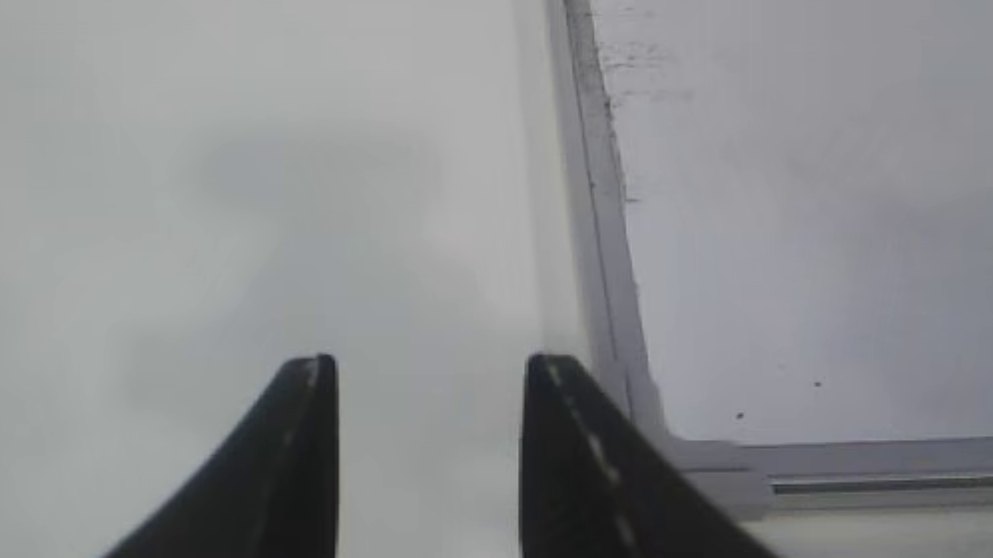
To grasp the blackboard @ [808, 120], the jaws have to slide right.
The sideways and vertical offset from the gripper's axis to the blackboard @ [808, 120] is 14.8cm to the right and 4.3cm down.
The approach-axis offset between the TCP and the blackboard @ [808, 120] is 26.2cm.
